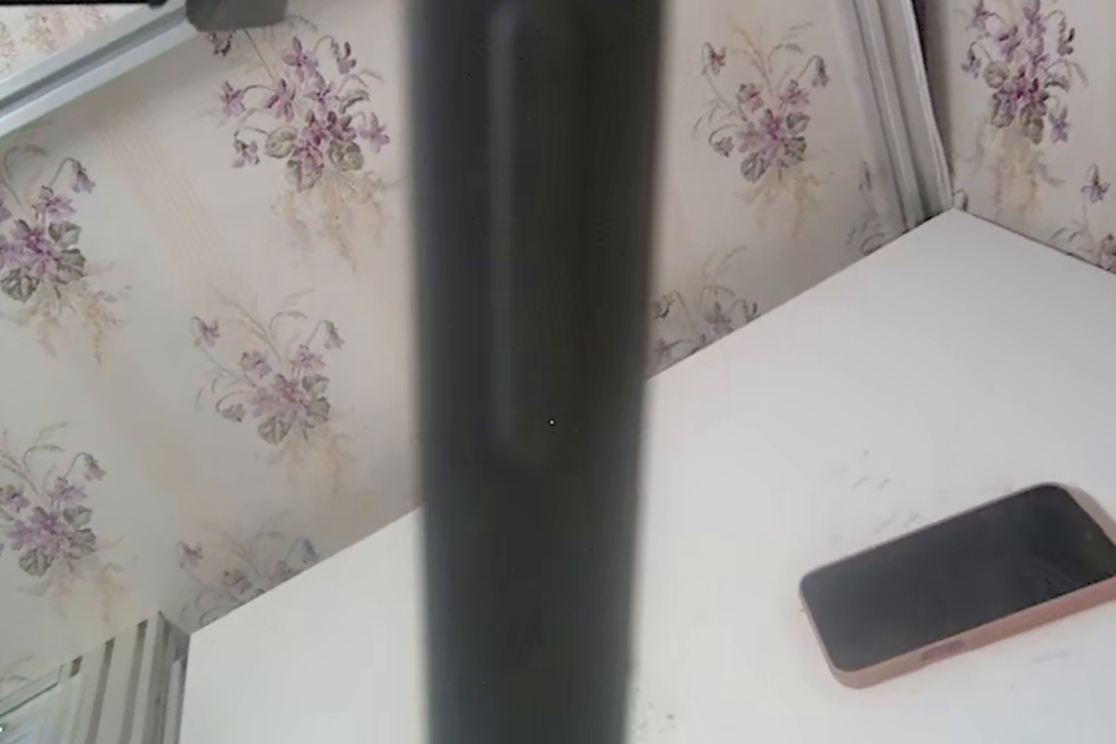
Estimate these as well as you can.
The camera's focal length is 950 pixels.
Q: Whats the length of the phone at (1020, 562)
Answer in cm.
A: 14.8 cm
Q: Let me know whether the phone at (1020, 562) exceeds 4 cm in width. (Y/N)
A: Y
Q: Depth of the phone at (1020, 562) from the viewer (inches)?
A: 19.0 in
